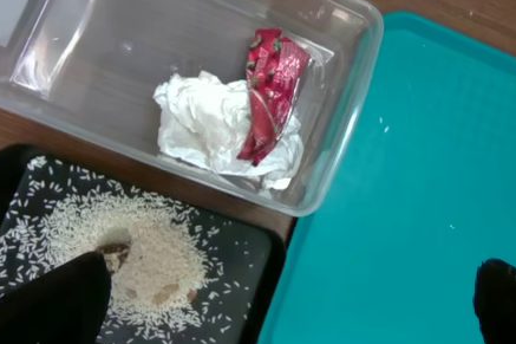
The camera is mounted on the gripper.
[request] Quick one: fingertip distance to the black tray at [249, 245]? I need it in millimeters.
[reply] 304 mm
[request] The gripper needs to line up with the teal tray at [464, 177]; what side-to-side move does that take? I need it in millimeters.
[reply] 189 mm right
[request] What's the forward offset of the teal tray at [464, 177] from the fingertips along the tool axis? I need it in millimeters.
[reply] 292 mm
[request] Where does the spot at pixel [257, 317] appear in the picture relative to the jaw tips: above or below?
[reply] below
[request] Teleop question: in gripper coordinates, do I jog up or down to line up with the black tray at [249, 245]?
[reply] down
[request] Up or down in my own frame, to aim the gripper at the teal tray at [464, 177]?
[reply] down
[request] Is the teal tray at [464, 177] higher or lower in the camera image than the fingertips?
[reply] higher
